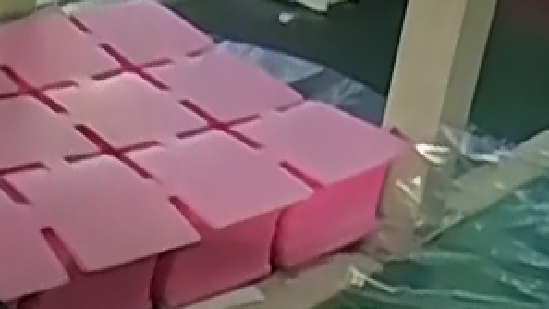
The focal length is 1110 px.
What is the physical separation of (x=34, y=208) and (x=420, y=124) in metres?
0.327

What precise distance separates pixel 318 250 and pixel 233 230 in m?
0.094

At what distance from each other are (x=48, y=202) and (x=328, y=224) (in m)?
0.176

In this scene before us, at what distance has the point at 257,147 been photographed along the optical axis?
2.290 feet

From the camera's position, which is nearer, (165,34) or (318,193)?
(318,193)

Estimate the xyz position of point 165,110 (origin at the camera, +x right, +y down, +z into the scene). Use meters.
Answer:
(-0.075, -0.030, 0.757)

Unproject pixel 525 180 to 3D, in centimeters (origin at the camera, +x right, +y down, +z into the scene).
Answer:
(18.7, 1.9, 83.2)

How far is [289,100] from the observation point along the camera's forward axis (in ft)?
2.573

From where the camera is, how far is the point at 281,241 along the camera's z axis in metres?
0.678

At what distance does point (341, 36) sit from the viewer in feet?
3.977

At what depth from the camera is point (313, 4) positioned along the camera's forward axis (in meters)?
1.216

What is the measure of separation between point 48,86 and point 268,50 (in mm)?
213

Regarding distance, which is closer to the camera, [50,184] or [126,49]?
[50,184]

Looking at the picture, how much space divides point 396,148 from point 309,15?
53.0cm

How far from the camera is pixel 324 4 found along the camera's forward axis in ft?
3.986

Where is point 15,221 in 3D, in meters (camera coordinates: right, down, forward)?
(-0.138, 0.035, 0.587)

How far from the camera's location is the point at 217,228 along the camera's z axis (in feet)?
2.014

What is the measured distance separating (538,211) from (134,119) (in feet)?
0.910

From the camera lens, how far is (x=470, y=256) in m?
0.695

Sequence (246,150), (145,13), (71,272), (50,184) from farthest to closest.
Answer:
(145,13)
(246,150)
(50,184)
(71,272)

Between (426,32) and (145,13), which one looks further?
(145,13)

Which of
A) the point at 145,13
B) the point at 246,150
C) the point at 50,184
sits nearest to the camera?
the point at 50,184

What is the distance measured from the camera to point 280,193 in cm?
65.9
